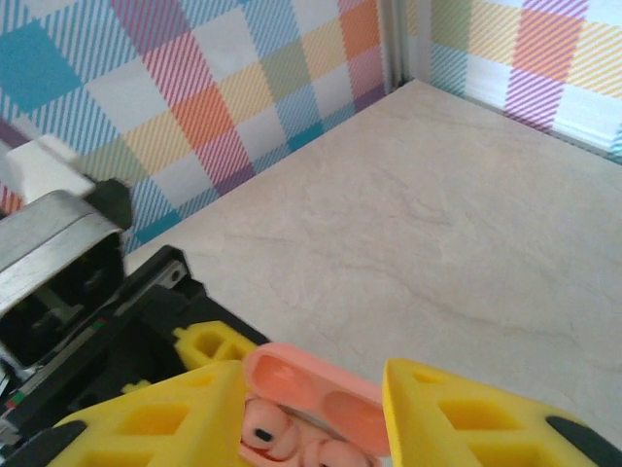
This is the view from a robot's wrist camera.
the surface at 40,57 depth estimate (inches): 19.2
the open lid seen at 326,394 depth estimate (inches): 5.1
the surface at 88,32 depth estimate (inches): 19.8
the surface at 320,85 depth estimate (inches): 29.6
the surface at 211,140 depth estimate (inches): 27.0
the surface at 111,288 depth estimate (inches): 5.2
